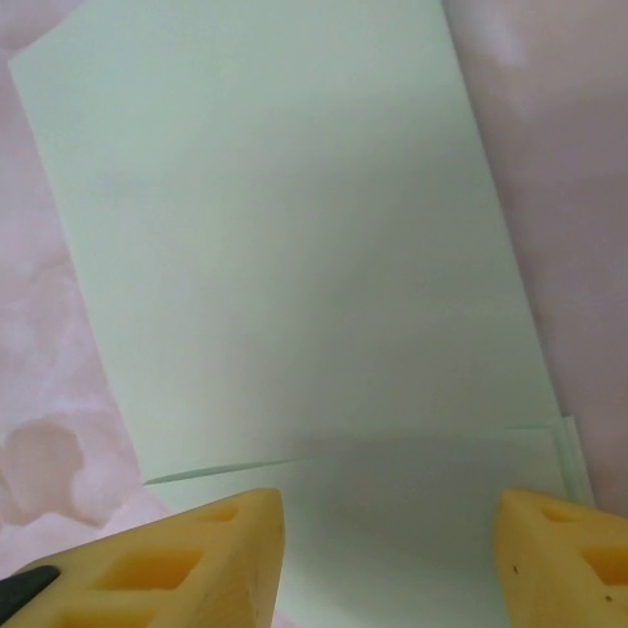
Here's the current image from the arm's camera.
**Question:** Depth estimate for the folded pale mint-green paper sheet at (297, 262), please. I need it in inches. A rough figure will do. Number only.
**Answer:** 4

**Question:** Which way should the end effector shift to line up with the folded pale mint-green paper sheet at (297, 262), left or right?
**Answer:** left

